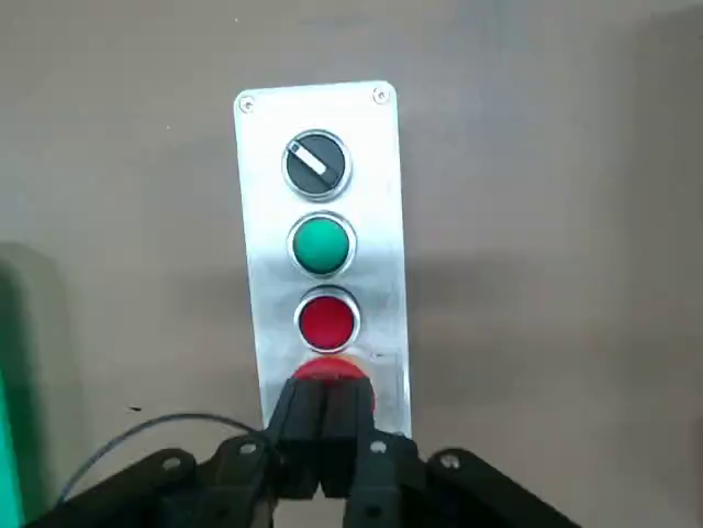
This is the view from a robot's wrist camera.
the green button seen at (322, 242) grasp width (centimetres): 2.4
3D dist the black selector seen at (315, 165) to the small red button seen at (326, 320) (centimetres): 6.5
